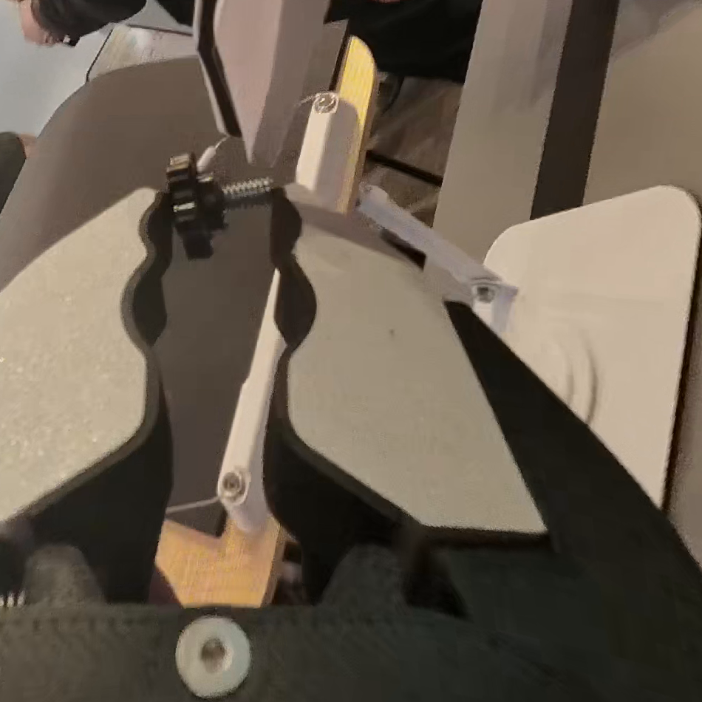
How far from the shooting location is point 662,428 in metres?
0.308

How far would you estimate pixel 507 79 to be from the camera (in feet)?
1.668

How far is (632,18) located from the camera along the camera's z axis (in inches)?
15.24

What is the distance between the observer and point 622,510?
76 mm

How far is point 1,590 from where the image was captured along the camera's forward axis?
0.061 metres

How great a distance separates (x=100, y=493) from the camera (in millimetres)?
66

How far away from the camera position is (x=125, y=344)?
81 mm

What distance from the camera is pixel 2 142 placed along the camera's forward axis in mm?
862

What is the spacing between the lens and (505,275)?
0.436 meters
